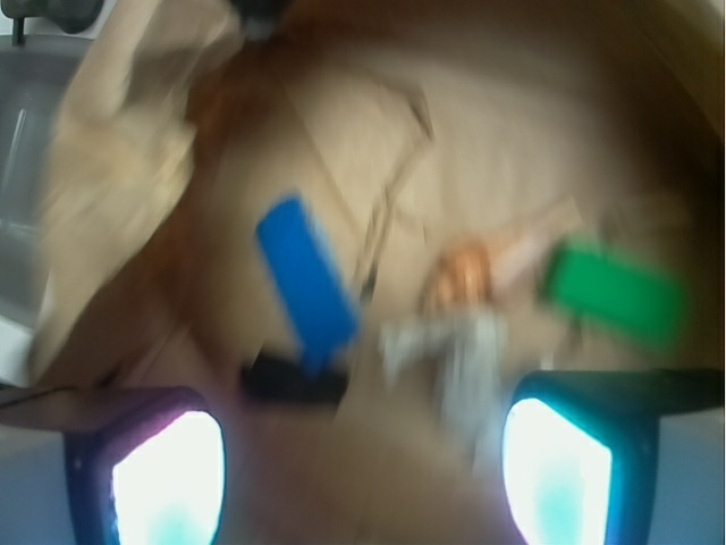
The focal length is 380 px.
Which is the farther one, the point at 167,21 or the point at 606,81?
the point at 606,81

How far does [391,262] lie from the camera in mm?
191

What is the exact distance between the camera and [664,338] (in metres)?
0.181

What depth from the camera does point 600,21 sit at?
6.91 inches

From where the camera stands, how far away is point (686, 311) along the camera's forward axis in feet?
0.595

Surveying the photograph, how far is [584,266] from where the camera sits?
0.181 m

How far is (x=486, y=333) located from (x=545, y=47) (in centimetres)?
14.9

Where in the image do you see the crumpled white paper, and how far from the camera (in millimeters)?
(454, 346), 188 millimeters

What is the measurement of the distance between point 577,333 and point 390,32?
180 millimetres

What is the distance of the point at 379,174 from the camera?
189 millimetres

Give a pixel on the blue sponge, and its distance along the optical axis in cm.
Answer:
[307, 285], 19.4 cm

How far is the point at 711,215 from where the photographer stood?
0.589 ft

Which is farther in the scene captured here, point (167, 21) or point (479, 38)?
point (479, 38)

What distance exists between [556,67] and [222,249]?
0.640ft

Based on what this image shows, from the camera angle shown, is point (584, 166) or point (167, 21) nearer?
point (167, 21)

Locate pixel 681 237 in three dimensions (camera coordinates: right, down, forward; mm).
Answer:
(176, -21, 181)

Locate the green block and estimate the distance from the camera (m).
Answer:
(618, 290), 0.180 m

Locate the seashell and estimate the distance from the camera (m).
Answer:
[461, 277], 0.187 m

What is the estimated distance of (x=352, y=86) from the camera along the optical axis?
0.187 meters

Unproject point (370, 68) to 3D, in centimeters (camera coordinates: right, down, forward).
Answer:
(1.3, -10.6, 18.5)
